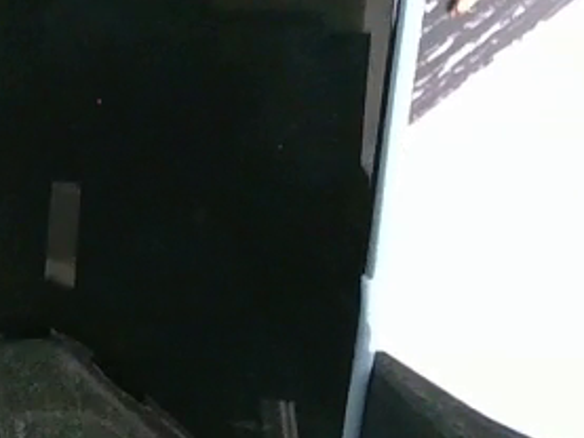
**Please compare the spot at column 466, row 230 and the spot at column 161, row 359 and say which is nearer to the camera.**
The spot at column 161, row 359.

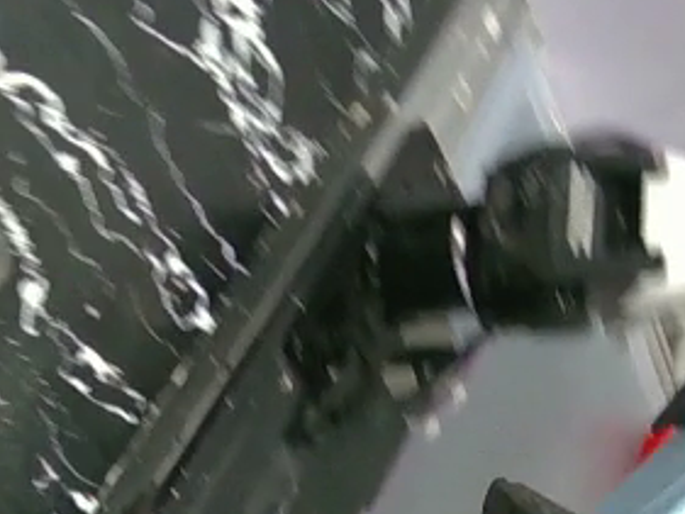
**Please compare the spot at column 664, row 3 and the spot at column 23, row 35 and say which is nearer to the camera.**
The spot at column 23, row 35.

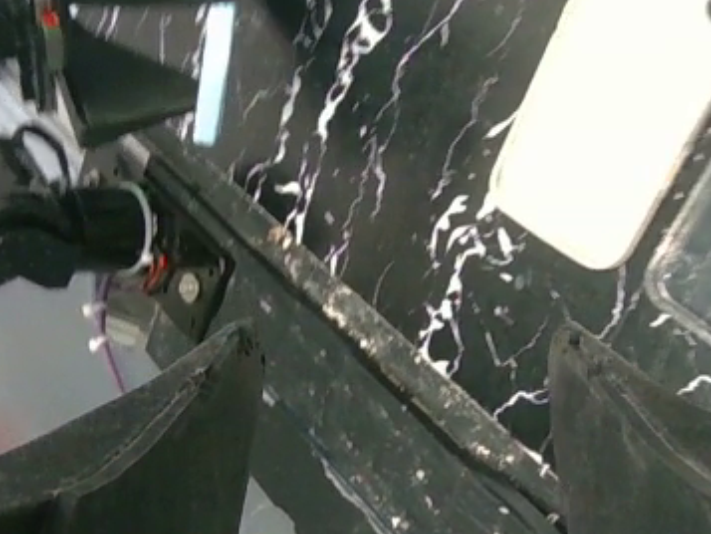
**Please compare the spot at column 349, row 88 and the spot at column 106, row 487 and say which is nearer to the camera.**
The spot at column 106, row 487.

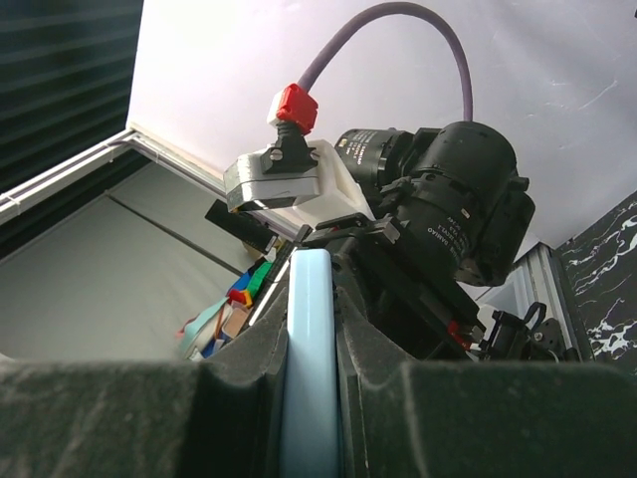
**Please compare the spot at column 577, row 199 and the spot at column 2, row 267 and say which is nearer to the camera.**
The spot at column 577, row 199.

